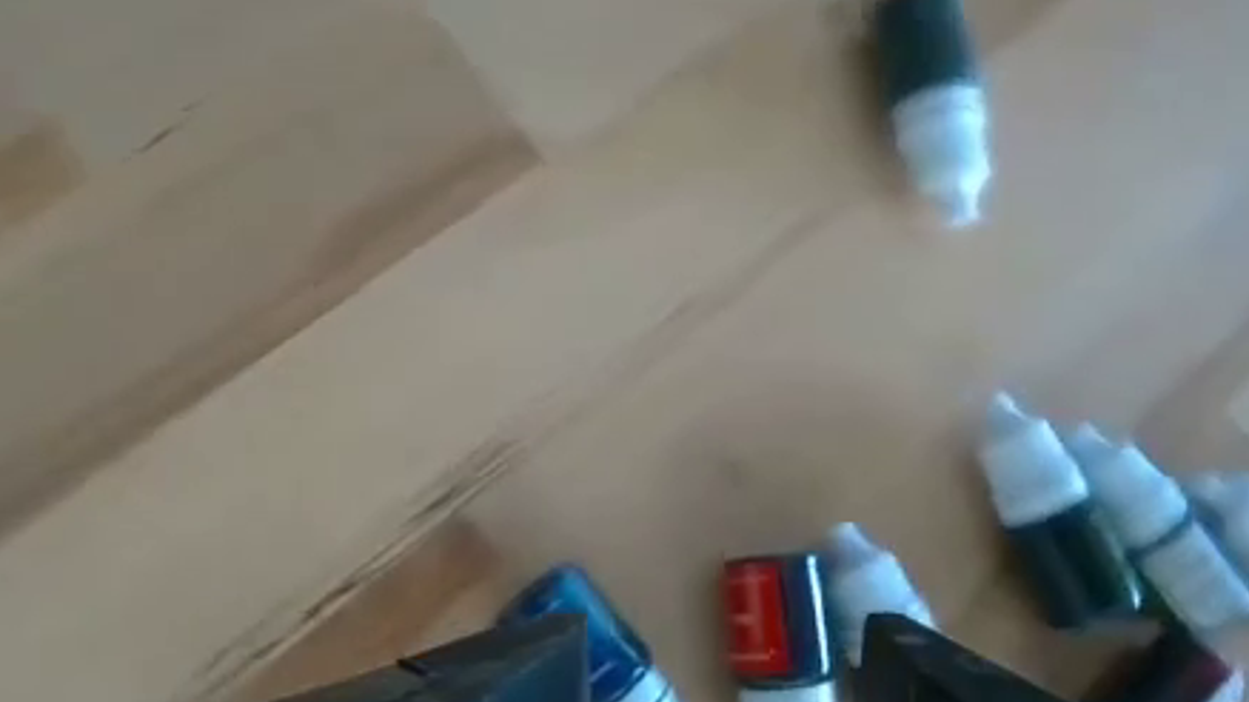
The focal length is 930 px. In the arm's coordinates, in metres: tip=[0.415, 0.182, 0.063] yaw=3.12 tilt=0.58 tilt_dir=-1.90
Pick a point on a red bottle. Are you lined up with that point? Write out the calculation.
Red bottle: at (782, 640)
Where the gripper would land: (648, 653)
Offset right in the picture: about 0.024 m
Offset up in the picture: about 0.003 m
Picture right, in the arm's axes = (cos(yaw), sin(yaw)) = (cos(3.12), sin(3.12)) = (-1.000, 0.022)
Picture up, in the arm's axes = (-sin(yaw), cos(yaw)) = (-0.022, -1.000)
Move = offset right * picture right + offset up * picture up = 0.024 * (-1.000, 0.022) + 0.003 * (-0.022, -1.000) = (-0.024, -0.002) m
Target = tip + move = (0.415, 0.182) + (-0.024, -0.002) = (0.391, 0.180) m
Distance to move = sqrt((-0.024)^2 + (-0.002)^2) = 0.024 m
Lined up (within 0.02 m)? 0.024 >= 0.02, so no
